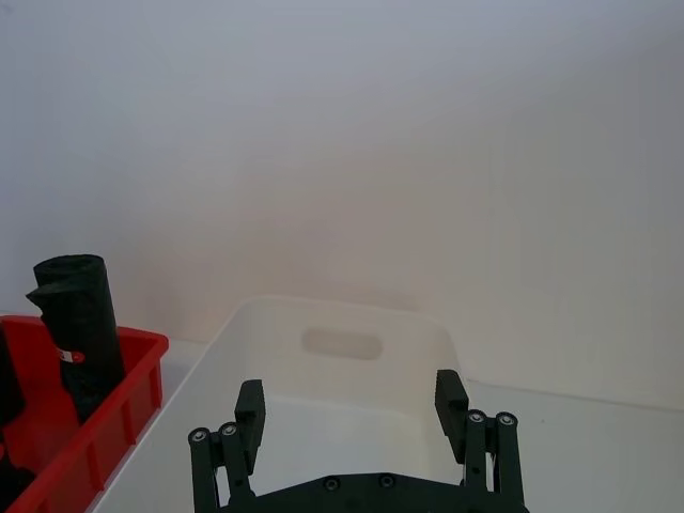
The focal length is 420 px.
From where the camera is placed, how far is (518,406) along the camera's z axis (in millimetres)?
455

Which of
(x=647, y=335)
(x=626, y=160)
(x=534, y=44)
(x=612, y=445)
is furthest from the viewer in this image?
(x=647, y=335)

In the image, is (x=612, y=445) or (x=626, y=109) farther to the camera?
(x=612, y=445)

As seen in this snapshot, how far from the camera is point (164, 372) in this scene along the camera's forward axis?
467mm

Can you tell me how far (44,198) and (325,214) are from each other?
323mm

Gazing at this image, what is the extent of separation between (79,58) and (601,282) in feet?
1.857

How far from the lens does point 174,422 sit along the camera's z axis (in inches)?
10.47

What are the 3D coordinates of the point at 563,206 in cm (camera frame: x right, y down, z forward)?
(21.4, -4.8, 40.0)

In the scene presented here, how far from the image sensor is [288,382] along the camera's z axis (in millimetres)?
424

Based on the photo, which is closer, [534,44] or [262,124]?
[534,44]

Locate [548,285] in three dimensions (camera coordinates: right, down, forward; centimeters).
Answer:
(21.5, 3.0, 43.2)

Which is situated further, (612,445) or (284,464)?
(612,445)

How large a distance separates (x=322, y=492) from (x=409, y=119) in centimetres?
34.7

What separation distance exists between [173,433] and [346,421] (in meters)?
0.186

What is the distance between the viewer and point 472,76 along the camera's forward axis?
370 millimetres

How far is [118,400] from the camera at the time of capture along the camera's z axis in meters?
0.323

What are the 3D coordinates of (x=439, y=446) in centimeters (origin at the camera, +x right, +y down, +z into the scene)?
(8.1, 15.3, 33.9)

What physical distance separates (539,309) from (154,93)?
0.452 meters

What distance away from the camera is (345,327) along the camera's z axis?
0.407m

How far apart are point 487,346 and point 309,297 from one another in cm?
20.7

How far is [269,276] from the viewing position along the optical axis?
1.553ft

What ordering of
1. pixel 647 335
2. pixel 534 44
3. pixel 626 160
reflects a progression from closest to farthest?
pixel 534 44, pixel 626 160, pixel 647 335

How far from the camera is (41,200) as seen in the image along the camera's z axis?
47.3 centimetres
